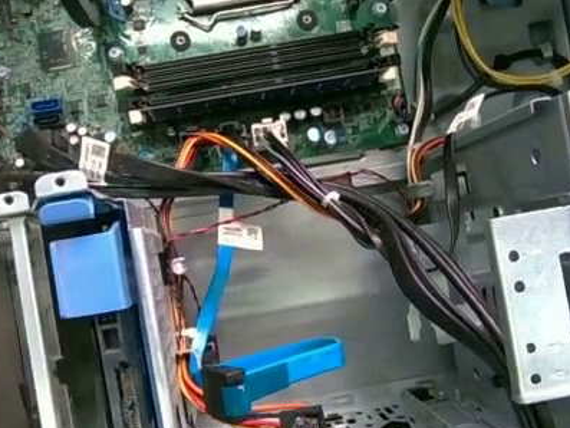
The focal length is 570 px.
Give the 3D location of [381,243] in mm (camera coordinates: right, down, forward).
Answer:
(44, 14, 266)

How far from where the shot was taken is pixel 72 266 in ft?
0.593

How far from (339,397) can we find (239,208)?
0.130 metres

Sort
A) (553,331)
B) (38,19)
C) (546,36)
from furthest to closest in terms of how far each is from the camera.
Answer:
(546,36)
(38,19)
(553,331)

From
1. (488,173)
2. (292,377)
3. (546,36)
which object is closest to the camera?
(292,377)

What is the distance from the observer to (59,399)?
18.4cm

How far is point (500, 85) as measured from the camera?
0.314 meters

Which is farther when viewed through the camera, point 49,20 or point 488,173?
point 49,20

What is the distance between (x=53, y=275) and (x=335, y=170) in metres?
0.199

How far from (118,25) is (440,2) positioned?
0.185 meters

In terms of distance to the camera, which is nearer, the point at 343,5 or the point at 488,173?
the point at 488,173

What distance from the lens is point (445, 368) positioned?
35.0 centimetres

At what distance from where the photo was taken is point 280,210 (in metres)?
0.348

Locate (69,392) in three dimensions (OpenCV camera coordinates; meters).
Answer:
(-0.072, 0.060, 0.183)

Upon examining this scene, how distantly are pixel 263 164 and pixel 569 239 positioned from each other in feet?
0.451

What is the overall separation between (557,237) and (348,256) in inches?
6.60

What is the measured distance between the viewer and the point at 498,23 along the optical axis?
0.361 m

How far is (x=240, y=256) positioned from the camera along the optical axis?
34.4 cm

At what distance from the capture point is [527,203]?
0.758 ft

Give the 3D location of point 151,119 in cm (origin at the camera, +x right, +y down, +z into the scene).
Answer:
(-7.5, -5.3, 31.6)

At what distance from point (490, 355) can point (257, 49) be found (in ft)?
0.672

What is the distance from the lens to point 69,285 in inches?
7.09

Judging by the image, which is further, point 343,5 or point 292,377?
point 343,5
